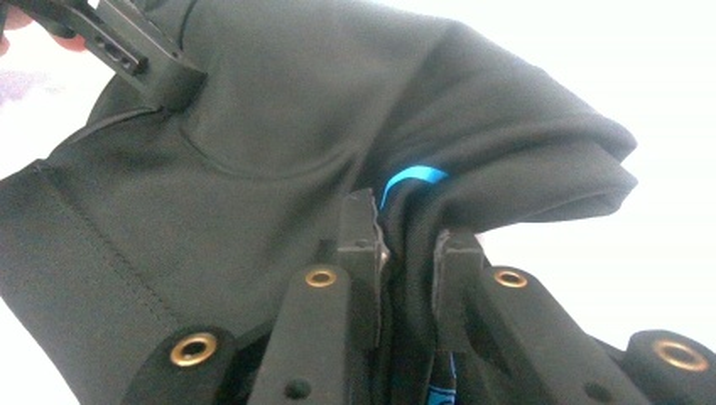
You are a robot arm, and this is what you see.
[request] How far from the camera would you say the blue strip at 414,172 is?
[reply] Estimated at 10.1 centimeters.
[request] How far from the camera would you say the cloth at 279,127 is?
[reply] Estimated at 13.6 centimeters.
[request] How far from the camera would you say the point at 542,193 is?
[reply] Estimated at 9.3 centimeters.
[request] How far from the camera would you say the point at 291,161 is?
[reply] Estimated at 13.2 centimeters.
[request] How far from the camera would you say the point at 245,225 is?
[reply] Estimated at 12.5 centimeters.
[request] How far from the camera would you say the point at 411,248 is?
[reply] Estimated at 9.3 centimeters.
